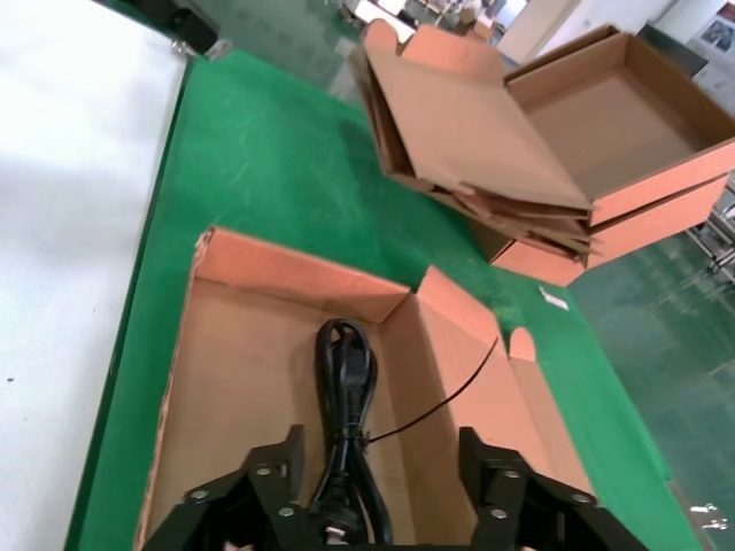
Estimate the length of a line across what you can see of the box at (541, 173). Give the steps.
Real size ≈ 31.5 cm
Edges: (540, 260), (543, 56)
Apparent size = √((543 - 540)² + (260 - 56)²) = 204 px
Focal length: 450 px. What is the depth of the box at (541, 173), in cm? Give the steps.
Depth = focal length · real size / apparent size = 450 · 31.5 / 204 = 69.5 cm
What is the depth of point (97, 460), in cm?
25.2
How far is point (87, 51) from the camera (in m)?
0.475
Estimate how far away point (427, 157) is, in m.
0.456
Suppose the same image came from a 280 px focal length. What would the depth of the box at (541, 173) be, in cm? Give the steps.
Depth = focal length · real size / apparent size = 280 · 31.5 / 204 = 43.2 cm
